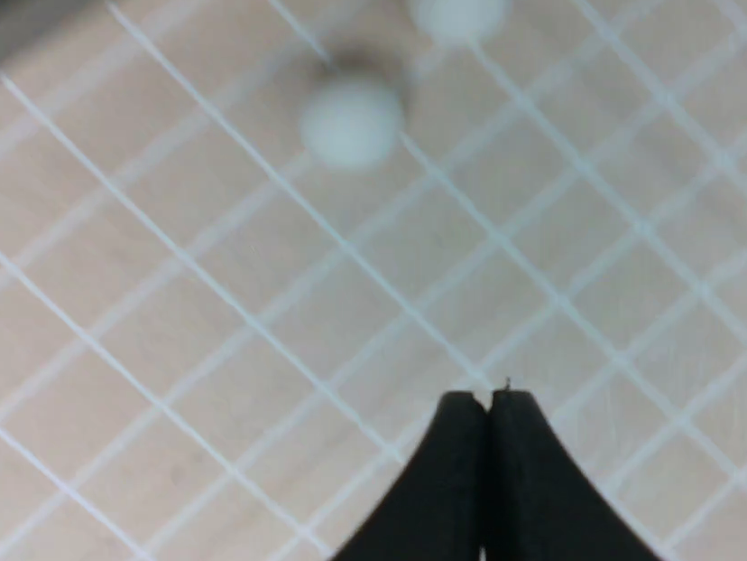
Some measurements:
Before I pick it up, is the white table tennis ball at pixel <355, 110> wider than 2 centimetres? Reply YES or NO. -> YES
